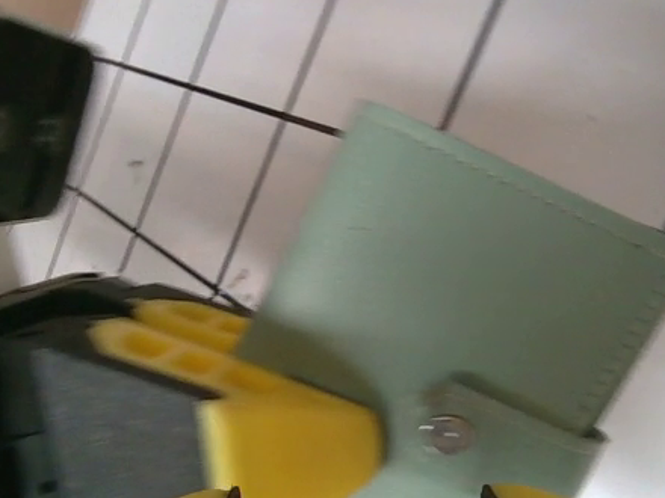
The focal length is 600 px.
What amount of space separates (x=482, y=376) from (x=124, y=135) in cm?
38.1

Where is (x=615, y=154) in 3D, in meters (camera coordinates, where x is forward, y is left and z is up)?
(0.203, -0.097, 0.032)

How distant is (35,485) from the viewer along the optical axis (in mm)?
116

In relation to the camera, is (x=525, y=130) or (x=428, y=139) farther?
(x=525, y=130)

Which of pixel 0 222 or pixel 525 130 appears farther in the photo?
pixel 525 130

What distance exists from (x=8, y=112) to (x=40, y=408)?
58 millimetres

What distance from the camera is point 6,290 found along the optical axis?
0.514 feet

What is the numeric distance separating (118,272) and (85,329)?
0.961ft

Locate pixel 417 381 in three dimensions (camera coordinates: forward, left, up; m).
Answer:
(0.119, -0.017, -0.027)

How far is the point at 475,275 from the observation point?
11.5cm

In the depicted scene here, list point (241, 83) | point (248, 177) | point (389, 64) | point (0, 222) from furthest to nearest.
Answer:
point (241, 83) → point (248, 177) → point (389, 64) → point (0, 222)

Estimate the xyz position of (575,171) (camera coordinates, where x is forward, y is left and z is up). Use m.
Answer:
(0.211, -0.086, 0.027)

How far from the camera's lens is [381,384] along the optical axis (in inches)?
4.80

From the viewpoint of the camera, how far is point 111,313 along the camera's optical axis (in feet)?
0.48

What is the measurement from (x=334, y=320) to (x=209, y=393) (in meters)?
0.03

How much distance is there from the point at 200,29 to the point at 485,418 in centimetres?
35.1

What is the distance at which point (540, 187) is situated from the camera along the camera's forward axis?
11.2 cm

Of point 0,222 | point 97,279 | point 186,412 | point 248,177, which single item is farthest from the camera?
point 248,177

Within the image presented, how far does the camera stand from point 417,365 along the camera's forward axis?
0.390ft

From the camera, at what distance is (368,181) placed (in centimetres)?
11.9

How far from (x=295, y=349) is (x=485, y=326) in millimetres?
40

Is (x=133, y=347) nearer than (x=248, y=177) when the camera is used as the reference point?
Yes

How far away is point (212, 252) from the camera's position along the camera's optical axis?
0.34 m
